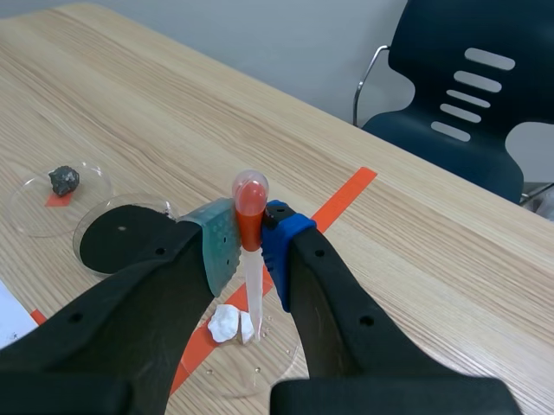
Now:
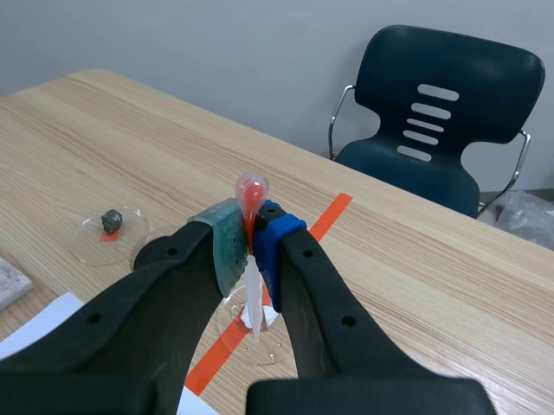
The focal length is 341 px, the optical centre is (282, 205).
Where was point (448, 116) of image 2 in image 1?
[498, 88]
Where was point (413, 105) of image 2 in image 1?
[456, 74]
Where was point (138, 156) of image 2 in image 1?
[116, 104]
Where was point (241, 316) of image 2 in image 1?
[209, 327]
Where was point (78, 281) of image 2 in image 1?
[6, 255]
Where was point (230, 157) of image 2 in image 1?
[228, 113]
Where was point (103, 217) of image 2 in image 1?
[51, 174]
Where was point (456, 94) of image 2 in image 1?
[512, 62]
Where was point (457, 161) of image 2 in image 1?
[501, 144]
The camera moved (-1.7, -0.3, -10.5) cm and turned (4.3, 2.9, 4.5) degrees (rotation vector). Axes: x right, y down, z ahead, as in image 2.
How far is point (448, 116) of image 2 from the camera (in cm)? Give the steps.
Same point in image 1: (498, 88)
Lens distortion: small
Corrected for the turn = (498, 88) rotated by (-4.3, -2.9, -4.5) degrees = (462, 104)
Parallax in x = 462 - 448 = 14 px
Pixels from centre = 462 - 282 = 180 px
Depth = (focal length · move right - pixels from centre · move ahead) / parallax = (341 · (-1.7) - 180 · (-10.5)) / 14 = (-579.7 - (-1890)) / 14 = 1310.3 / 14 = 93.6 cm
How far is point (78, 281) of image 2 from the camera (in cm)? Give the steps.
Same point in image 1: (6, 255)
Lens distortion: too large to triangulate
Depth by eye ≈ 36.9 cm
